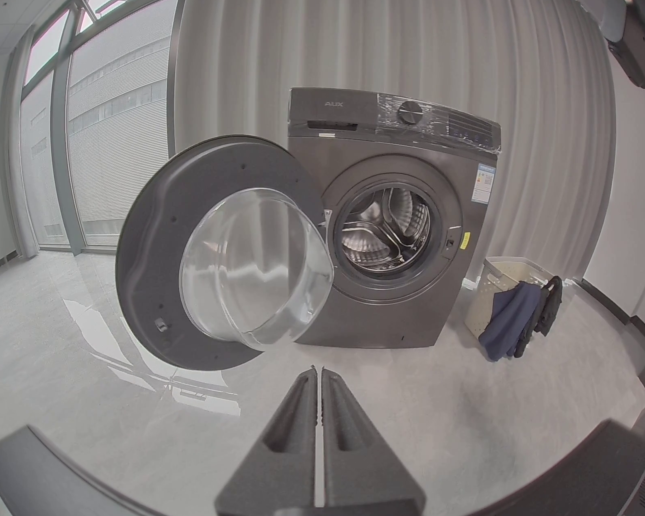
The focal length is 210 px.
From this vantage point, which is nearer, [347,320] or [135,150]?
[347,320]

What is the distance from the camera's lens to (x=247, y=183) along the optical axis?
310mm

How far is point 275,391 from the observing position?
603mm

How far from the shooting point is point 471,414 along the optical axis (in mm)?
512

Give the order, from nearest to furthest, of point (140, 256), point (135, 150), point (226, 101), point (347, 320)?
point (140, 256) → point (347, 320) → point (226, 101) → point (135, 150)

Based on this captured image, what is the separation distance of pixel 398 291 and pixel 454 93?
1.047m

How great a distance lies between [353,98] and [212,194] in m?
0.404

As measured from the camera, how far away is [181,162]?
0.225 meters

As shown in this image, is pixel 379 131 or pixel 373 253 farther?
pixel 373 253

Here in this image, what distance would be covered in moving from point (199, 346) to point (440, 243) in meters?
0.660

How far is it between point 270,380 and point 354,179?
0.674 metres

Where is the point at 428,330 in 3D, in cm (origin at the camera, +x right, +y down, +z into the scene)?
(40.6, 27.7, 73.7)

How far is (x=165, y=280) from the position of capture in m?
0.245

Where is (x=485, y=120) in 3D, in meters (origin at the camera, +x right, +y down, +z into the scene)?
(0.448, -0.378, 0.429)

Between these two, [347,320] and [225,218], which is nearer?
[225,218]

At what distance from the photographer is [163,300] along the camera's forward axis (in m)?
0.247

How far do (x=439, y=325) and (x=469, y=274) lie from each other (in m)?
0.793

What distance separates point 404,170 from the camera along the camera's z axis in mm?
509

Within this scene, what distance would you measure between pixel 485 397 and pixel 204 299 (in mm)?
925

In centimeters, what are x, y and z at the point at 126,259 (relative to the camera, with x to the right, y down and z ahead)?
(-24.7, 0.2, 20.5)

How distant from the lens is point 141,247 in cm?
21.3

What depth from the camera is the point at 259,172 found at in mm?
323

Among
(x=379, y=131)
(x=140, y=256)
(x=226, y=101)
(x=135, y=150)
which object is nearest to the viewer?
(x=140, y=256)
